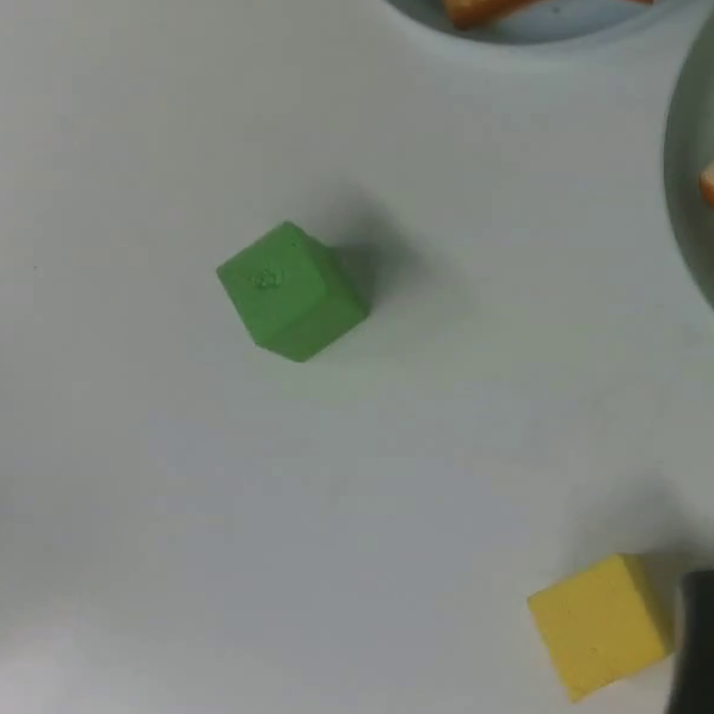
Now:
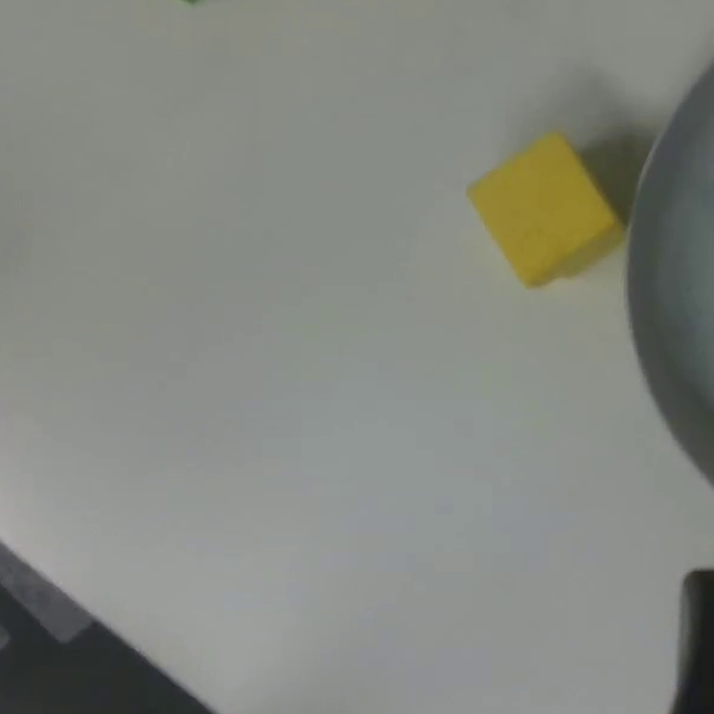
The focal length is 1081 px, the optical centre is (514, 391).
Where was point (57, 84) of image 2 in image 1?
[166, 415]
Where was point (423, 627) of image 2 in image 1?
out of view
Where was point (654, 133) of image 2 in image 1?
out of view
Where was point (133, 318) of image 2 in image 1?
[198, 647]
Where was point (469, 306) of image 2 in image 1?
[518, 689]
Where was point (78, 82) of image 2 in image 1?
[184, 417]
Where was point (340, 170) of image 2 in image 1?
[412, 536]
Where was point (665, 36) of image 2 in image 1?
out of view
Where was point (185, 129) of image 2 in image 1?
[275, 475]
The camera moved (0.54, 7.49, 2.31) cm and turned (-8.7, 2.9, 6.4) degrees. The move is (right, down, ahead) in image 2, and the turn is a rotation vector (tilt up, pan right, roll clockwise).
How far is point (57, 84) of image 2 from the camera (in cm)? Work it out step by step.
Same point in image 1: (166, 415)
Lens distortion: small
Corrected for the turn = (166, 415) rotated by (8.7, -2.9, -6.4) degrees = (98, 292)
Shift in y = 292 − 84 = 208 px
Pixels from centre = 292 − 391 = -99 px
Depth = (focal length × move down − pixels from centre × move ahead) / shift = (1081 × 7.49 − (-99) × 2.31) / 208 = (8096.69 − (-228.69)) / 208 = 8325.38 / 208 = 40.0 cm
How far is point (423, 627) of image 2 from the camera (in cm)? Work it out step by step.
Same point in image 1: out of view, so can't triangulate
Estimated depth ≈ 36.7 cm
